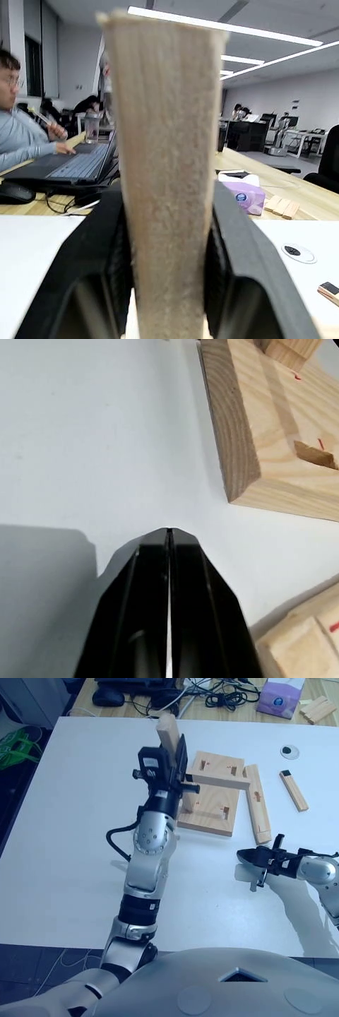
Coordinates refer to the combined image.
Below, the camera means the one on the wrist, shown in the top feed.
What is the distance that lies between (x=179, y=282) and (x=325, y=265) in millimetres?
451

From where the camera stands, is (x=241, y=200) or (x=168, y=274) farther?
(x=241, y=200)

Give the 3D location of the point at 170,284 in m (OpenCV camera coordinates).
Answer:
(0.000, 0.035, 0.064)

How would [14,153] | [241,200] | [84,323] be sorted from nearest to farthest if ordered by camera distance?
[84,323]
[241,200]
[14,153]

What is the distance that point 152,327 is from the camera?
0.07 m

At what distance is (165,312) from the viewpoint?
0.07 metres

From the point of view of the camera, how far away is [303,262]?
38.9cm

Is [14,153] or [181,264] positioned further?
[14,153]

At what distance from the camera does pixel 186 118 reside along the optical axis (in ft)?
0.17

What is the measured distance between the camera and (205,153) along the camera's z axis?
0.05 metres

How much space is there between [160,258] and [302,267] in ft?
1.38

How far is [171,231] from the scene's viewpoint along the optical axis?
0.06 m

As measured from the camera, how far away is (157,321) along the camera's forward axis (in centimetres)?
7.0

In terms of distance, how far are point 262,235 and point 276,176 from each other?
43.76 inches

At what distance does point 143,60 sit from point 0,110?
118.1cm

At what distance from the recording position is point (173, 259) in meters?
0.06

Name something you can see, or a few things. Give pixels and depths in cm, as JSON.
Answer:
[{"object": "wooden leg", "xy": [166, 177], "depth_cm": 5.5}]

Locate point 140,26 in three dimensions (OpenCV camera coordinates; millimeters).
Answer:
(-6, -29, 45)
